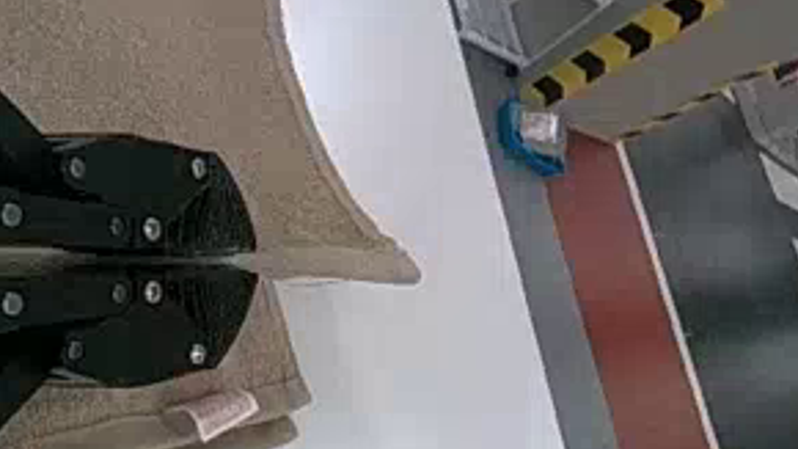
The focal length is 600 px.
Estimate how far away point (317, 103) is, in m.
0.390
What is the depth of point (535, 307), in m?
2.012
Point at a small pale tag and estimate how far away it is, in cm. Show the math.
Pixel: (218, 411)
Edges: (177, 429), (257, 402)
Size in the image = sqrt((257 - 177)^2 + (429 - 402)^2) = 84 px
True size: about 3.3 cm
Depth = focal length * true size / size in the image = 600 * 3.3 / 84 = 23.6 cm
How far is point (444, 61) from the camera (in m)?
0.512
